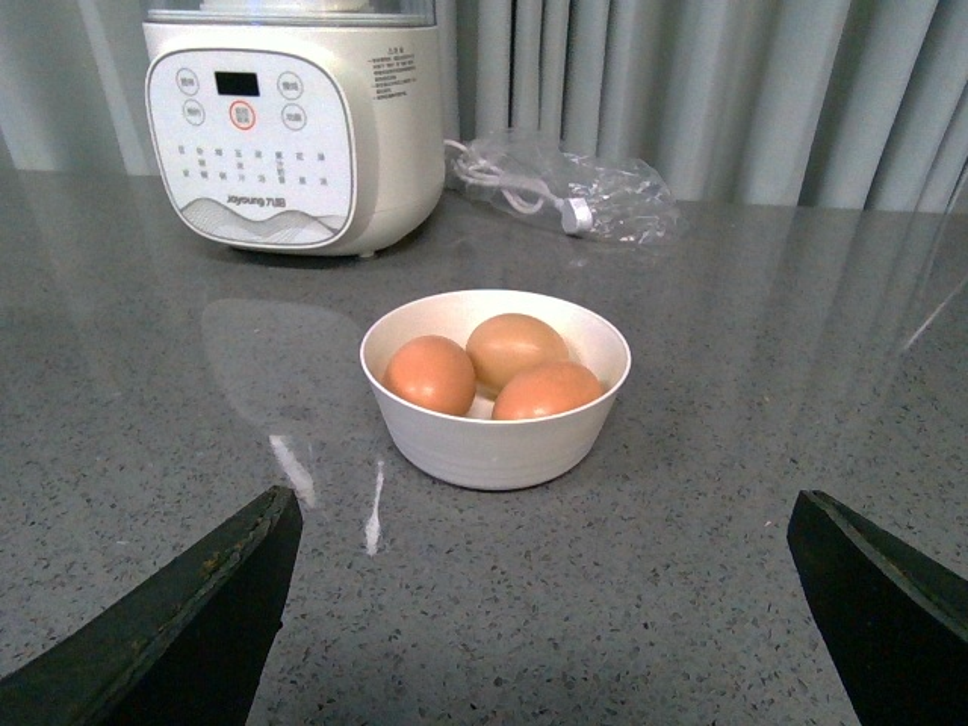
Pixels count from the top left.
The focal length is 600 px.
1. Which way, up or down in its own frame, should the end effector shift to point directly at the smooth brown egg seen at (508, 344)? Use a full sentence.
In the gripper's own frame, the vertical direction toward the smooth brown egg seen at (508, 344) is down.
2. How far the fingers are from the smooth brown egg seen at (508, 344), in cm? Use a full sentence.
The gap from the gripper tips to the smooth brown egg seen at (508, 344) is around 18.5 centimetres.
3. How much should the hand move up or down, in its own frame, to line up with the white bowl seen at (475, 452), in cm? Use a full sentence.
The gripper's vertical error to the white bowl seen at (475, 452), expressed in its own frame, is 7.3 centimetres down.
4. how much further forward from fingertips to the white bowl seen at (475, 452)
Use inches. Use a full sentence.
Depth-wise, along the approach, the white bowl seen at (475, 452) lies in front of the fingers by 4.2 inches.
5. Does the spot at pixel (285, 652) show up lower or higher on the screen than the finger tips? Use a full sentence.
In the camera image, the spot at pixel (285, 652) appears lower than the finger tips.
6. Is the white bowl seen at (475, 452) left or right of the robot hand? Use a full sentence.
For alignment with the white bowl seen at (475, 452), the direction of travel is left.
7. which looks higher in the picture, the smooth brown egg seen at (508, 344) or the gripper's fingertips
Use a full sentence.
The smooth brown egg seen at (508, 344) is higher in the picture.
